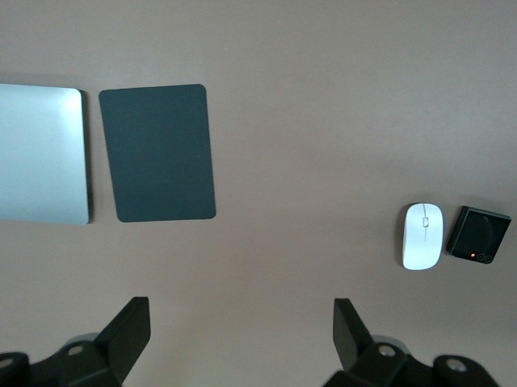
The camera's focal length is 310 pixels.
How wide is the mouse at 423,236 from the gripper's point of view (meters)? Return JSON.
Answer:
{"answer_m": 0.062}
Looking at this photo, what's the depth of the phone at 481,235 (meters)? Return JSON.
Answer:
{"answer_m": 0.490}
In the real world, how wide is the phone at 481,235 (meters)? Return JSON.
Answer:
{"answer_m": 0.075}
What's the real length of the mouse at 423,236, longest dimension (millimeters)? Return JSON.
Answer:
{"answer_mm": 110}
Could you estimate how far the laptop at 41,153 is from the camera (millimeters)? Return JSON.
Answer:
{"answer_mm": 481}
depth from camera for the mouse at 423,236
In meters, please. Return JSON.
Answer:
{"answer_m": 0.485}
